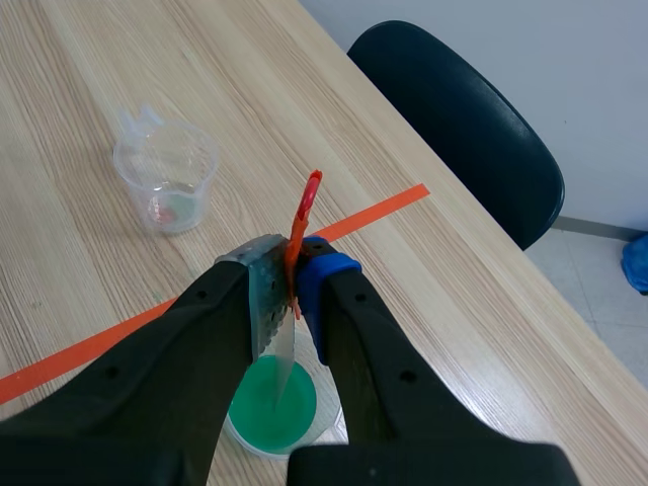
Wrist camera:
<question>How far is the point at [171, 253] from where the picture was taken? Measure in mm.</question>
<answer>roughly 414 millimetres</answer>
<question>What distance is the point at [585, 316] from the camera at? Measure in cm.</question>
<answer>roughly 148.3 centimetres</answer>
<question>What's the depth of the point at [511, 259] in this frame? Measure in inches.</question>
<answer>roughly 21.1 inches</answer>
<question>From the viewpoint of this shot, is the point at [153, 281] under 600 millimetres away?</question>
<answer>yes</answer>
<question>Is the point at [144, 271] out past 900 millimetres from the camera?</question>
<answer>no</answer>
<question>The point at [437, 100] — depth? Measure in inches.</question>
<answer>roughly 24.3 inches</answer>
